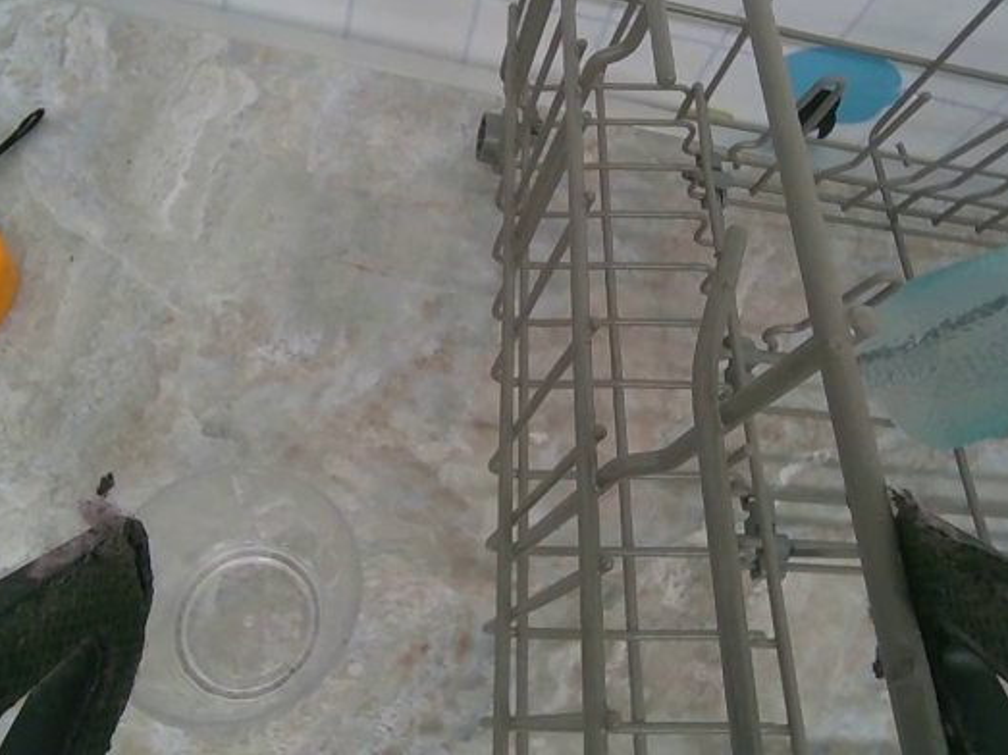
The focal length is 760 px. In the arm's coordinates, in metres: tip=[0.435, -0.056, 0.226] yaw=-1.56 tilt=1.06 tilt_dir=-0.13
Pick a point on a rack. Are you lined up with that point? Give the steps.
Rack: at (694, 255)
Spot straight below the gripper: (369, 694)
Offset right in the image: about 0.156 m
Offset up in the image: about 0.216 m
Image right, in the arm's axes = (cos(yaw), sin(yaw)) = (cos(-1.56), sin(-1.56)) = (0.011, -1.000)
Image up, in the arm's axes = (-sin(yaw), cos(yaw)) = (1.000, 0.011)
Move = offset right * image right + offset up * image up = 0.156 * (0.011, -1.000) + 0.216 * (1.000, 0.011) = (0.218, -0.154) m
New position = tip + move = (0.435, -0.056) + (0.218, -0.154) = (0.653, -0.210) m
Distance to move = sqrt(0.218^2 + (-0.154)^2) = 0.267 m
Lined up (within 0.02 m)? 0.267 >= 0.02, so no
